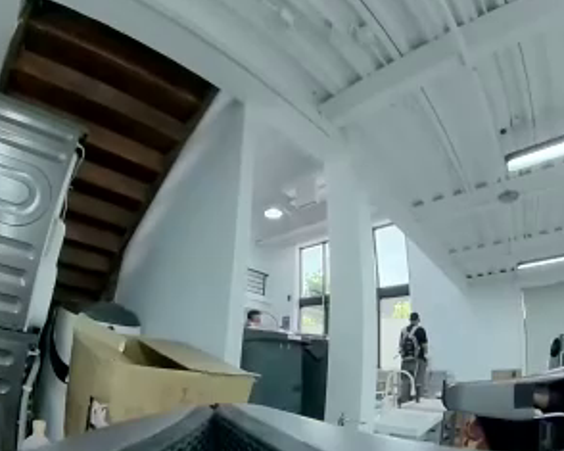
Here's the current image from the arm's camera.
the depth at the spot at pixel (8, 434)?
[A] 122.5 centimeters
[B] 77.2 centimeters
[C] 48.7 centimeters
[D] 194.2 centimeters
C
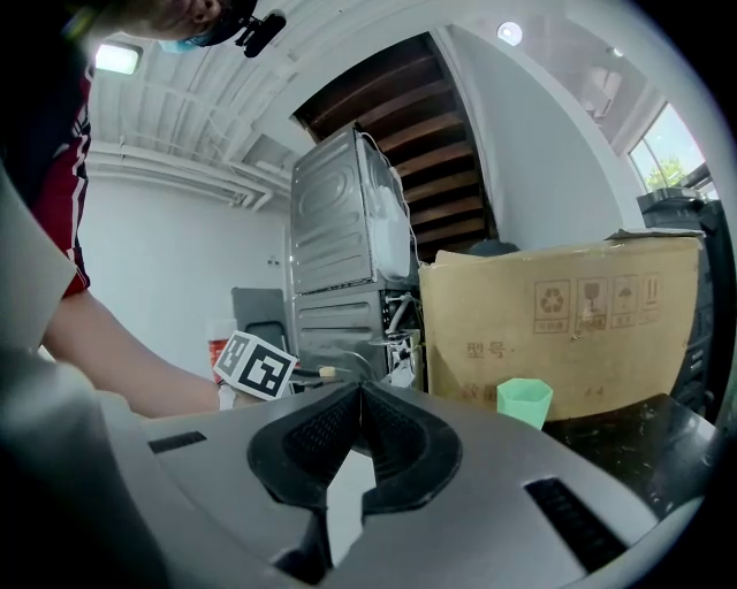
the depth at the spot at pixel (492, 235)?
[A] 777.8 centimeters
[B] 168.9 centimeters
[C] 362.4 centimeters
B
